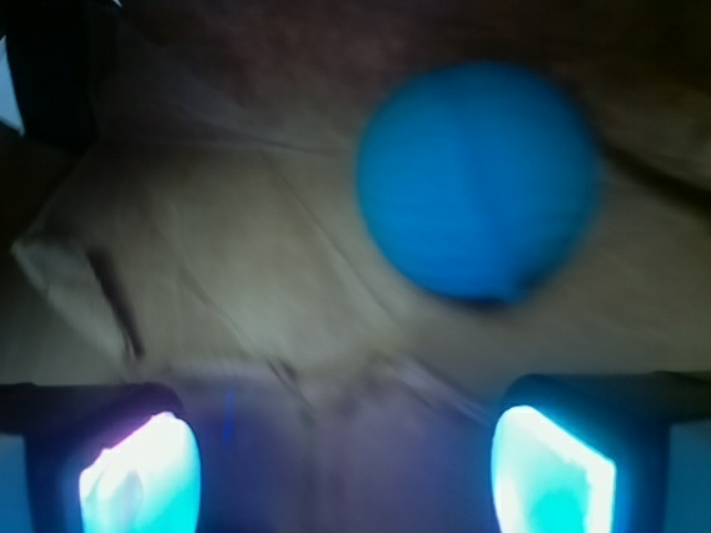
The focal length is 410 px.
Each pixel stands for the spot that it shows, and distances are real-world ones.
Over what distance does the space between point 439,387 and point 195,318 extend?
50mm

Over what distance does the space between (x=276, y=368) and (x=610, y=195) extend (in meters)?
0.082

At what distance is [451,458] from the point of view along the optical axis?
77mm

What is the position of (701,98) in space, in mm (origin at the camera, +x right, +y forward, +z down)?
(66, 74, -32)

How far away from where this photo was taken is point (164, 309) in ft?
0.264

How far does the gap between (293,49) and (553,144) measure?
5.7 cm

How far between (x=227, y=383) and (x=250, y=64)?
6.8 cm

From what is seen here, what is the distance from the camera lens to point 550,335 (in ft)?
0.267

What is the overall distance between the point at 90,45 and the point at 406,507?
111mm

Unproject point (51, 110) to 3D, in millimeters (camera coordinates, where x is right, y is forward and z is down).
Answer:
(-68, 85, -35)

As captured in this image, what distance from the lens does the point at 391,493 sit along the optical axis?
0.076 meters

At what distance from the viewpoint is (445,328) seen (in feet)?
0.271

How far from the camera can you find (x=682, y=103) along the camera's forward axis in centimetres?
7.6

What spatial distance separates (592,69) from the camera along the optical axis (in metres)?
0.081

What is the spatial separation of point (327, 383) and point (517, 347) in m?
0.038

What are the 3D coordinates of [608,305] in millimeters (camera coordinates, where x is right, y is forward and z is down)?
(51, 83, 8)

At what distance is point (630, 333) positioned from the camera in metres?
0.081

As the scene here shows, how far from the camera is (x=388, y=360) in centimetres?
8.2
